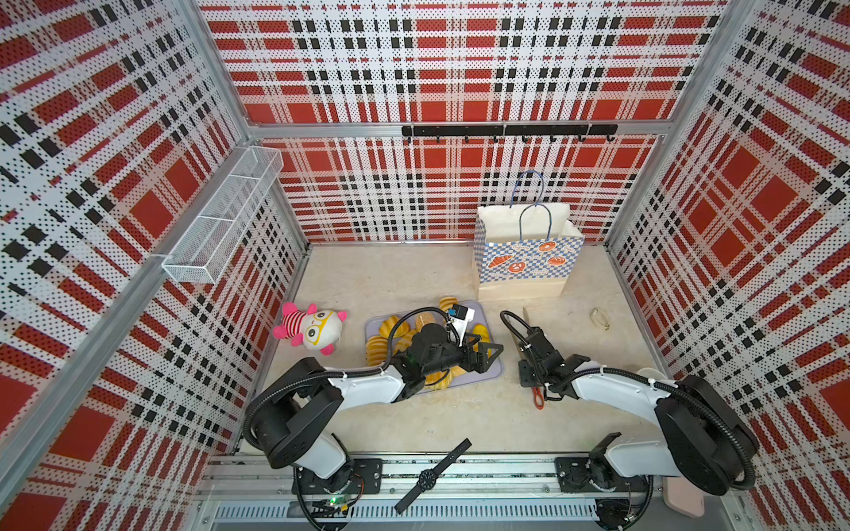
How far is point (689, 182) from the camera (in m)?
0.879
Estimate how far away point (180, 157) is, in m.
0.701
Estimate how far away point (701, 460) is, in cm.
42.3
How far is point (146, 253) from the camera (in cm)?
61.9
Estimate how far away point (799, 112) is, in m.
0.606
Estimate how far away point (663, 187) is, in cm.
97.9
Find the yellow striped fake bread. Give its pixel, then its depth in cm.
(481, 329), 95.1 cm
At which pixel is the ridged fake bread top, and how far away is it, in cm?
(447, 303), 100.8 cm
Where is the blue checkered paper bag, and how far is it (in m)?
(525, 247), 0.888 m
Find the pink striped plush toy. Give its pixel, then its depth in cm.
(314, 328), 91.8 cm
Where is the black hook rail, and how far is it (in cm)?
(465, 131), 89.9 cm
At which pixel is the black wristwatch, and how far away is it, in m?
(428, 479), 0.742 m
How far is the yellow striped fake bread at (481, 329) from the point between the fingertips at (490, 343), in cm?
14.4
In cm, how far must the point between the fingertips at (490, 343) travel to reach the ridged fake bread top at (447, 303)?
24.2
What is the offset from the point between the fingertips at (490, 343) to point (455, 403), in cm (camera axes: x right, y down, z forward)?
-8.6, 17.0, 5.1
